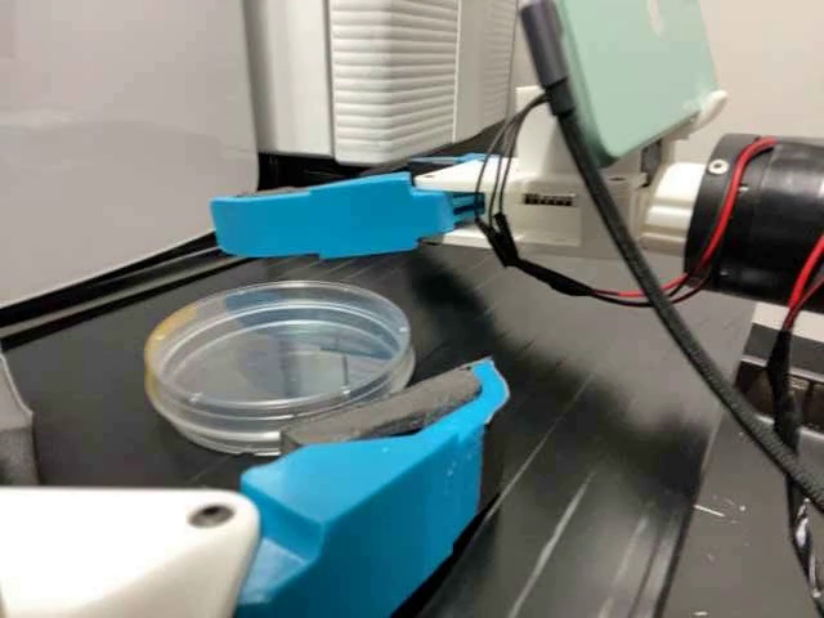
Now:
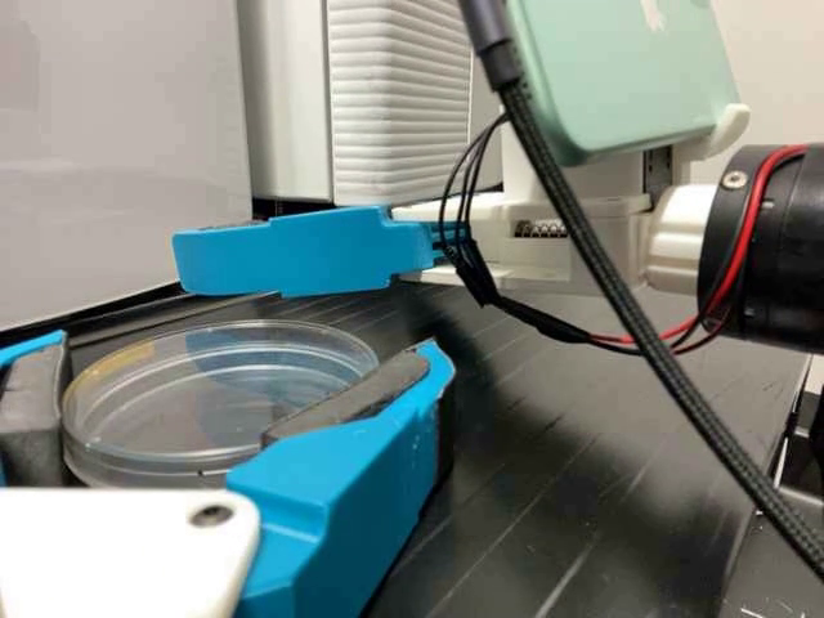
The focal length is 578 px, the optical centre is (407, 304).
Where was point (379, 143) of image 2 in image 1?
[380, 103]
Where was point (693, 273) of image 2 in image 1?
[681, 240]
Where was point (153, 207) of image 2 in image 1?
[174, 170]
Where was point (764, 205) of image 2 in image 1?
[740, 189]
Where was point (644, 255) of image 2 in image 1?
[640, 224]
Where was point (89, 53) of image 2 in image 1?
[115, 24]
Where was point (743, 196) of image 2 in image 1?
[725, 181]
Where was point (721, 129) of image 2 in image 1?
[705, 113]
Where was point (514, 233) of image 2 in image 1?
[525, 200]
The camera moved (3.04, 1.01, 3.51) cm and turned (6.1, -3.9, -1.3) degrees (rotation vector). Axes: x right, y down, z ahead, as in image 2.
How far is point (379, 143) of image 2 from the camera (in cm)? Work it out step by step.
Match in image 1: (380, 103)
Lens distortion: small
Without the rotation = (380, 103) rotated by (-6.1, 3.9, 1.3) degrees = (423, 170)
Disparity in x = 423 - 379 = 44 px
Pixels from centre = 423 - 407 = 16 px
Depth = (focal length * move right - pixels from centre * move ahead) / disparity = (578 * 3.04 - 16 * 3.51) / 44 = (1757.12 - 56.16) / 44 = 1700.96 / 44 = 38.7 cm
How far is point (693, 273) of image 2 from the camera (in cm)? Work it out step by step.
Match in image 1: (681, 240)
Lens distortion: small
Without the rotation = (681, 240) rotated by (-6.1, 3.9, 1.3) degrees = (730, 308)
Disparity in x = 730 - 693 = 37 px
Pixels from centre = 730 - 407 = 323 px
Depth = (focal length * move right - pixels from centre * move ahead) / disparity = (578 * 3.04 - 323 * 3.51) / 37 = (1757.12 - 1133.73) / 37 = 623.39 / 37 = 16.8 cm
